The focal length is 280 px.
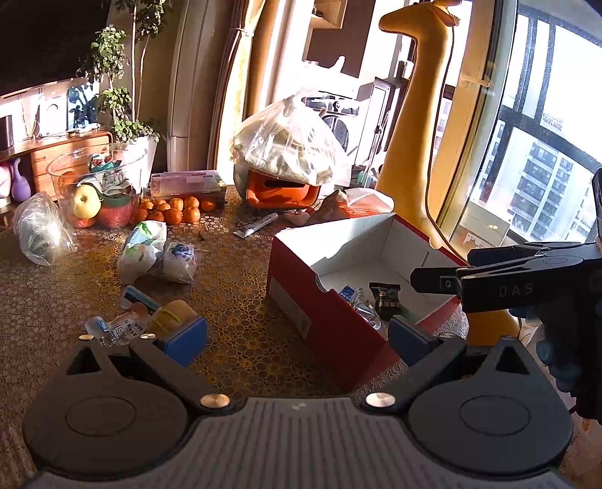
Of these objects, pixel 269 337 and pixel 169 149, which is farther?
pixel 169 149

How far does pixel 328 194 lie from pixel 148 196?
44.1 cm

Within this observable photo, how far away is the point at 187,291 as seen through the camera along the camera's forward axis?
0.411 metres

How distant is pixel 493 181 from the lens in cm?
196.4

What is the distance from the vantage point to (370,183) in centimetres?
250.0

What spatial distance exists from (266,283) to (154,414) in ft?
1.369

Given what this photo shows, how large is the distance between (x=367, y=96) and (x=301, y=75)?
817mm

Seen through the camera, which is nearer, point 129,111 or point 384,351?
point 384,351

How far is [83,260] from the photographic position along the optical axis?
40.7cm

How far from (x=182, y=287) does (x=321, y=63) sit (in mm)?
2401

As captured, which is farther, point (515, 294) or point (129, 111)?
point (129, 111)

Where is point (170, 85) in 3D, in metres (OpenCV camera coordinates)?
(-0.794, -1.021, 1.404)

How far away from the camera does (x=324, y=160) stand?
61.5cm

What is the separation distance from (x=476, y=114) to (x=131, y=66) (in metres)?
1.789

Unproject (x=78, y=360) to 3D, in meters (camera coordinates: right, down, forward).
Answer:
(-0.072, 0.036, 0.066)

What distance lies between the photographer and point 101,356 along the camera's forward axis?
0.225ft

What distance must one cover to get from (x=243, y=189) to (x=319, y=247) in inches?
10.82

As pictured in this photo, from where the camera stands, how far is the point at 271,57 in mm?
1339

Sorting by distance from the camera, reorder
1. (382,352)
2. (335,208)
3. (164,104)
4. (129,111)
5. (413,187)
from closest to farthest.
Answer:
(382,352)
(335,208)
(413,187)
(129,111)
(164,104)

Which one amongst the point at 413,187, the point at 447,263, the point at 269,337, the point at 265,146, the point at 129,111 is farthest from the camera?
the point at 129,111

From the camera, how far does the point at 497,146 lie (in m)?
1.840

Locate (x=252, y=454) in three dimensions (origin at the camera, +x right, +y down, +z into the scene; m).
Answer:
(-0.009, 0.039, 0.043)

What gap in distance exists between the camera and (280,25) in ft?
4.047
